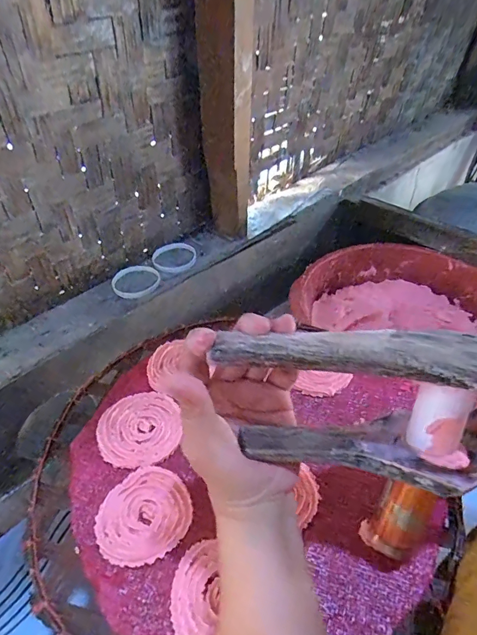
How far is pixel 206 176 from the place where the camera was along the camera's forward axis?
30.42 inches

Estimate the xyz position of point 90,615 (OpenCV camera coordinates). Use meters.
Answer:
(-0.111, 0.223, 0.286)

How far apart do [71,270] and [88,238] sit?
0.211 ft

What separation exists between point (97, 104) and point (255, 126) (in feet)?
1.168

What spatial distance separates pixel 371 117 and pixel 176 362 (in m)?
0.963

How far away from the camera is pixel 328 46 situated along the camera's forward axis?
32.38 inches

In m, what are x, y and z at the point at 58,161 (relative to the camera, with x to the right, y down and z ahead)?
(-0.259, -0.224, 0.565)

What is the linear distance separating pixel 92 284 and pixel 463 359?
0.650 metres

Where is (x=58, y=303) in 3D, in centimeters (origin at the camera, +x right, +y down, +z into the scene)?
(-32.2, -2.5, 69.4)

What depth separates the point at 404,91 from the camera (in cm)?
108.6

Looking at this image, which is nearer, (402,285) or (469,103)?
(402,285)

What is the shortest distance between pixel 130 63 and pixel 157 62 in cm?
4.9

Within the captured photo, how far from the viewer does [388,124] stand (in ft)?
3.738

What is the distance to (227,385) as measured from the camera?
0.257m

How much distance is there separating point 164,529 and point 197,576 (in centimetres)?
4.7

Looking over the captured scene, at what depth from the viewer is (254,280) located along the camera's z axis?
72.4 cm

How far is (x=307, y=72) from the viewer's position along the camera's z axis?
2.672 ft

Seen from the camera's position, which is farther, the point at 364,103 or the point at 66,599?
the point at 364,103

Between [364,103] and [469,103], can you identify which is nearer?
[364,103]

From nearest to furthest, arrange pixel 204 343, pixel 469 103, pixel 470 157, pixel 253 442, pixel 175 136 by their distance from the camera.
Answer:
pixel 204 343, pixel 253 442, pixel 175 136, pixel 469 103, pixel 470 157

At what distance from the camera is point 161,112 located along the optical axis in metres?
0.644

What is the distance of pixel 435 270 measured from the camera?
726 millimetres

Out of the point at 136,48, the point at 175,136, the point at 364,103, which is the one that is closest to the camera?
the point at 136,48
